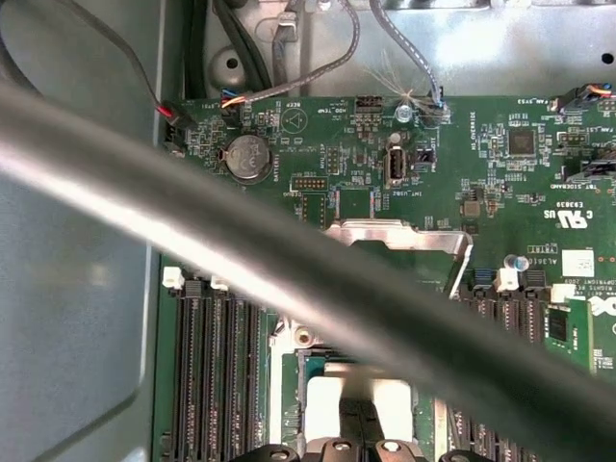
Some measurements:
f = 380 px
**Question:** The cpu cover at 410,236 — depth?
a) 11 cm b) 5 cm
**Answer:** a

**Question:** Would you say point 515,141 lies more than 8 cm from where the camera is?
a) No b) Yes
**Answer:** b

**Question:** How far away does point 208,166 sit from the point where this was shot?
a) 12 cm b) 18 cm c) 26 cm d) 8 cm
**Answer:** b

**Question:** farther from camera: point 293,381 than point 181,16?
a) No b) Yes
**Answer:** a

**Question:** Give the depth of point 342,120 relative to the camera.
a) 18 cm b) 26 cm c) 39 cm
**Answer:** a

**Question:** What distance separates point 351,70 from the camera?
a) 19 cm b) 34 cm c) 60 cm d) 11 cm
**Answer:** a

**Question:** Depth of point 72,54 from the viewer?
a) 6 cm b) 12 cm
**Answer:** b

